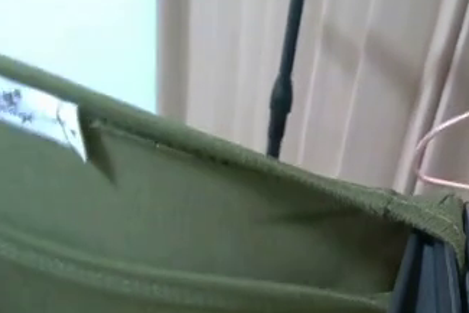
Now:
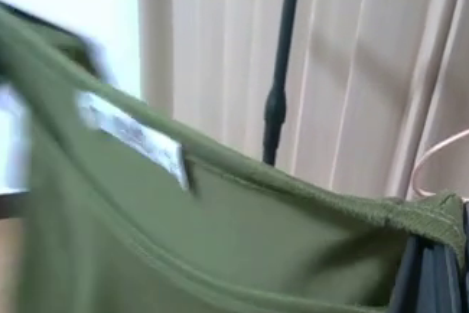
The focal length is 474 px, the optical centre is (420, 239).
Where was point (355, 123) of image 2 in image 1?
[364, 115]
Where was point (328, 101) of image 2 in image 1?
[337, 92]
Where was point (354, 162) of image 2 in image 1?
[361, 156]
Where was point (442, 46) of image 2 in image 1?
[455, 35]
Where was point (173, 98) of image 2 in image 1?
[186, 89]
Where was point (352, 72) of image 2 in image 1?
[362, 62]
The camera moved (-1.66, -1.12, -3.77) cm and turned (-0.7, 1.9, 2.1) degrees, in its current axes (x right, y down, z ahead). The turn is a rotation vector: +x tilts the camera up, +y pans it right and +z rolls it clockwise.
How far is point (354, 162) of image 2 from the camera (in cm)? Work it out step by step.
Match in image 1: (361, 156)
Lens distortion: small
With the camera's turn undone = (361, 156) rotated by (0.7, -1.9, -2.1) degrees = (342, 152)
Parallax in x = 342 - 354 = -12 px
Pixels from centre = 342 - 420 = -78 px
Depth = (focal length * move right - pixels from centre * move ahead) / parallax = (474 * (-1.66) - (-78) * (-3.77)) / (-12) = (-786.84 - 294.06) / (-12) = -1080.9 / (-12) = 90.1 cm
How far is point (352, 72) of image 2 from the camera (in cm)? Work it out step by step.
Match in image 1: (362, 62)
Lens distortion: small
With the camera's turn undone = (362, 62) rotated by (0.7, -1.9, -2.1) degrees = (339, 57)
Parallax in y = 57 - 72 = -15 px
Pixels from centre = 57 - 239 = -182 px
Depth = (focal length * move down - pixels from centre * move ahead) / parallax = (474 * (-1.12) - (-182) * (-3.77)) / (-15) = (-530.88 - 686.14) / (-15) = -1217.02 / (-15) = 81.1 cm
